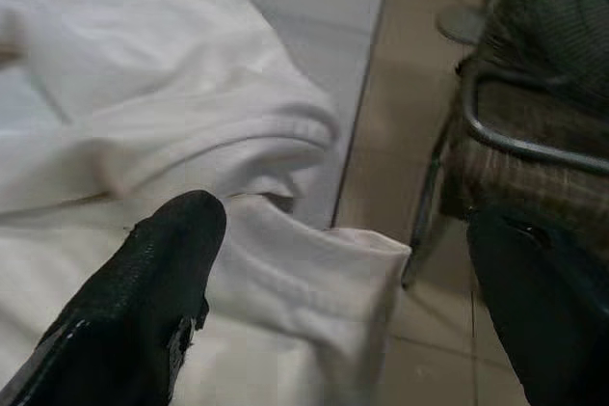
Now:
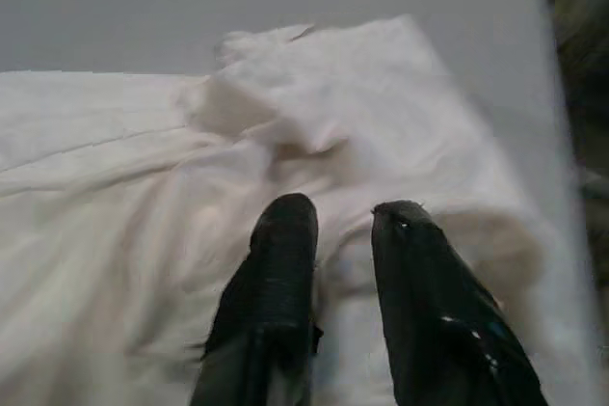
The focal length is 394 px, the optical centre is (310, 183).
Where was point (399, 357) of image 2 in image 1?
on the gripper
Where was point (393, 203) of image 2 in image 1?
on the gripper
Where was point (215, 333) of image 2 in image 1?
on the gripper
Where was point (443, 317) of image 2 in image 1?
on the gripper
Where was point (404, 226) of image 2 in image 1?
on the gripper
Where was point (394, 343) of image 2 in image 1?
on the gripper
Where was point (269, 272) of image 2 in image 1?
on the gripper
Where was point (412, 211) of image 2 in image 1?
on the gripper
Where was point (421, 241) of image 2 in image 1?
on the gripper
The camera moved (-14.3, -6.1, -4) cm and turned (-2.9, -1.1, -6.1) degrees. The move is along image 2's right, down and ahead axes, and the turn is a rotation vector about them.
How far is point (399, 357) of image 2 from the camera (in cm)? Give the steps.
Match in image 1: it moves with the camera, so can't triangulate
Depth ≈ 7.1 cm
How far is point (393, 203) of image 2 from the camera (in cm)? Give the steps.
Match in image 1: it moves with the camera, so can't triangulate
Depth ≈ 9.4 cm
